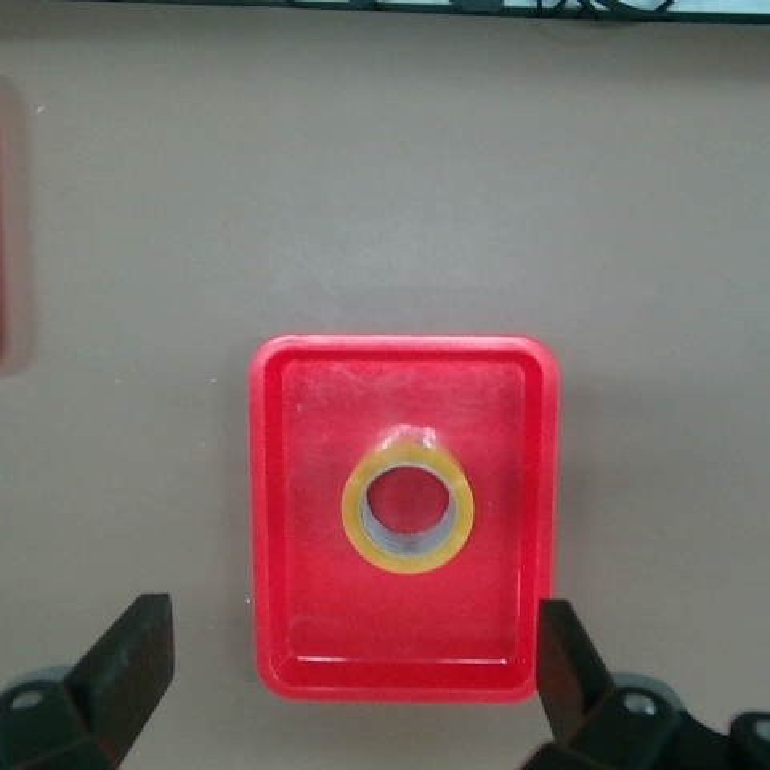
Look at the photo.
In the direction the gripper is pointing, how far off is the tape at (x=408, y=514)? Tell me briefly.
39.8 centimetres.

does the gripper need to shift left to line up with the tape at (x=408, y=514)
no

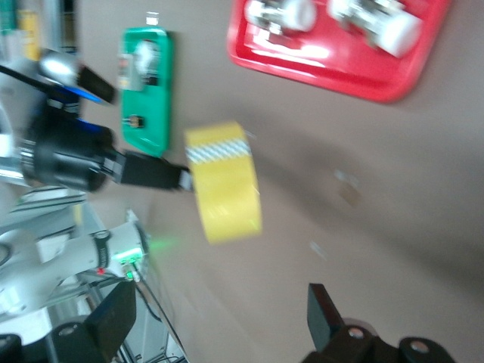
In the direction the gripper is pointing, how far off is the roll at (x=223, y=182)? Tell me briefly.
10.6 centimetres.

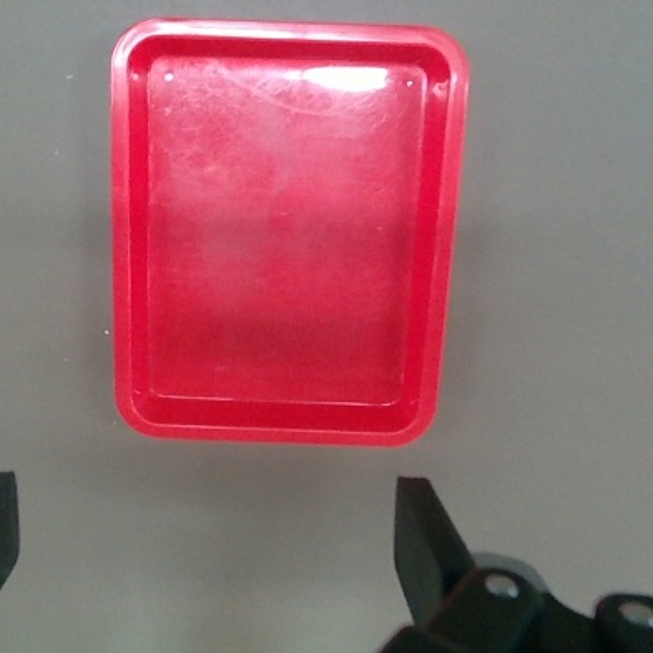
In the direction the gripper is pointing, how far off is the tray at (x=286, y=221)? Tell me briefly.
36.7 centimetres.

